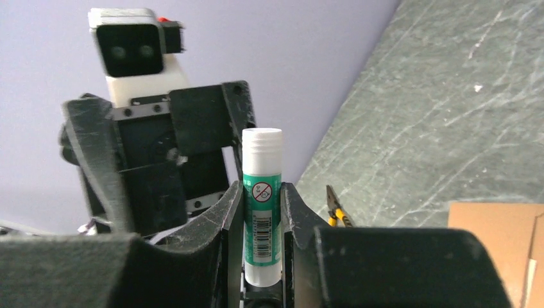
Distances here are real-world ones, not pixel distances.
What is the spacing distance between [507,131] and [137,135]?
1.417 feet

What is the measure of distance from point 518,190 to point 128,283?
1.371 ft

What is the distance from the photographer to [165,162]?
20.1 cm

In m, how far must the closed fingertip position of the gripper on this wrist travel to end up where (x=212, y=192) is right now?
0.091

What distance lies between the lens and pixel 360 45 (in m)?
0.714

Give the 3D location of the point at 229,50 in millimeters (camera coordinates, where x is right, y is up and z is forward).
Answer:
(-108, 232, 630)

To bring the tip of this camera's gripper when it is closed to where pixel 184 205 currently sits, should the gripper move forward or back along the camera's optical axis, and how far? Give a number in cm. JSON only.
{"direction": "forward", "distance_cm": 5.1}

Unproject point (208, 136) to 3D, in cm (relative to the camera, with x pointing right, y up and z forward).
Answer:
(-5.2, 1.3, 21.3)

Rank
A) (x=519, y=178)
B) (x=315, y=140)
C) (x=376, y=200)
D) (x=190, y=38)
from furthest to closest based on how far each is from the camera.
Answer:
(x=315, y=140)
(x=190, y=38)
(x=376, y=200)
(x=519, y=178)

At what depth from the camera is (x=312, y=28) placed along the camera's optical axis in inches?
26.27

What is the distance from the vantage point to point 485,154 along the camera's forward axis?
370mm

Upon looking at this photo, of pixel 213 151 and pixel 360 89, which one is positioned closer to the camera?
pixel 213 151

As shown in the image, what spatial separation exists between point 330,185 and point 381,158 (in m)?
0.144

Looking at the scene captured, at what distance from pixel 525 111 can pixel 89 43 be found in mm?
755

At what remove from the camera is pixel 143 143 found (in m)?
0.205

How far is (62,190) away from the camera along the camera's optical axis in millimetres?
655

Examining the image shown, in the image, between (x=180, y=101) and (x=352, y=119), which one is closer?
(x=180, y=101)

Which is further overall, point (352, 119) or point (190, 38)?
point (352, 119)

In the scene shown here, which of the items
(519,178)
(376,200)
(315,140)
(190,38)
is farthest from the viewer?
(315,140)

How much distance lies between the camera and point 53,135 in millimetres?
610

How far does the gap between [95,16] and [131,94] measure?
0.177ft

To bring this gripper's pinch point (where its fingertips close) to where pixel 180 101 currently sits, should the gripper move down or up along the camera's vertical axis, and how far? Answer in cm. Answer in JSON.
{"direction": "up", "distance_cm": 5.7}

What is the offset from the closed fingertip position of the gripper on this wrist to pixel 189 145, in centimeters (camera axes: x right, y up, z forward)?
(-6.0, 2.4, 5.9)

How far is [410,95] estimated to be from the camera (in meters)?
0.530

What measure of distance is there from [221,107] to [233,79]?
46.2 cm

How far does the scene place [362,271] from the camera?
3.1 cm

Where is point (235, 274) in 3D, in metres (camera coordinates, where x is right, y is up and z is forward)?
(-0.016, -0.048, 0.109)
